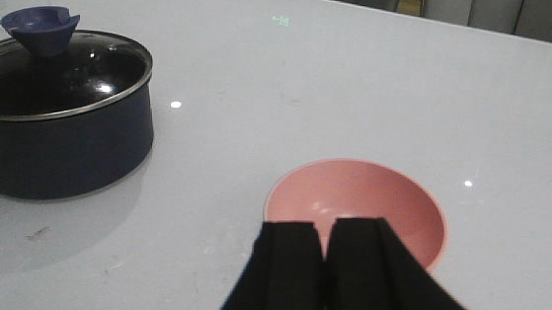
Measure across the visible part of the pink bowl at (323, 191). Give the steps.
Actual size ≈ 13.1 cm
Edges: (270, 193), (444, 223)
Apparent size = √((444 − 270)² + (223 − 193)²) = 177 px
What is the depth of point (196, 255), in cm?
38.5
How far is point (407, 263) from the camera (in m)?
0.088
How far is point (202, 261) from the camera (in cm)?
38.1
